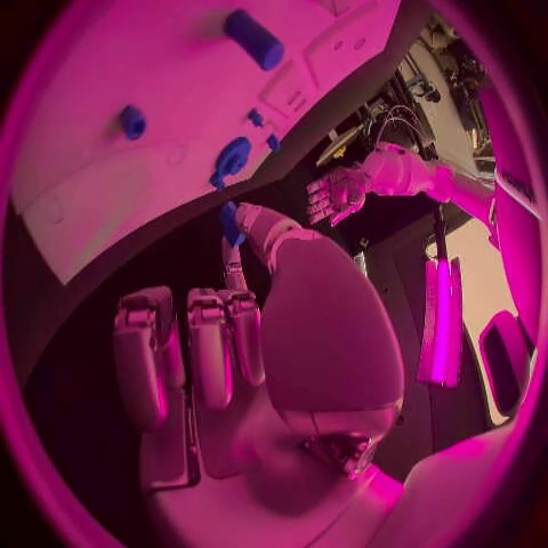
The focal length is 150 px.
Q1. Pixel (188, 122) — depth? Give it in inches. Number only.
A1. 3.8

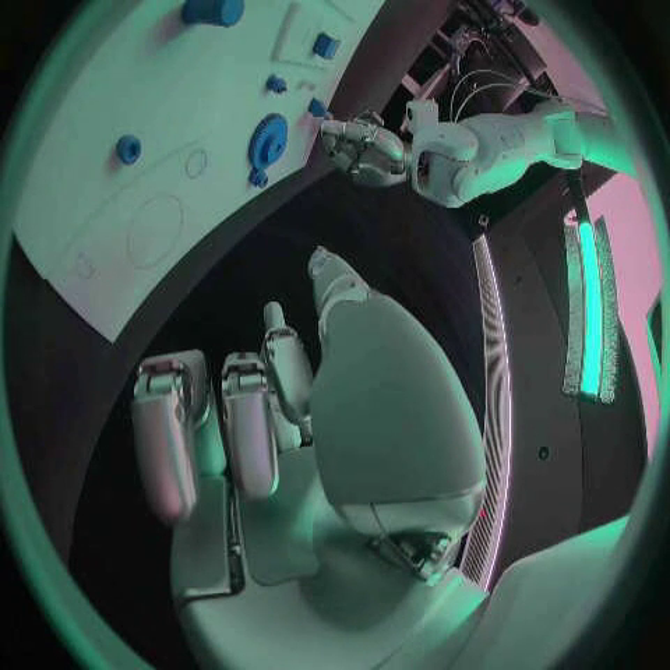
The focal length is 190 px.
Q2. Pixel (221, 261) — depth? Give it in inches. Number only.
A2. 11.1

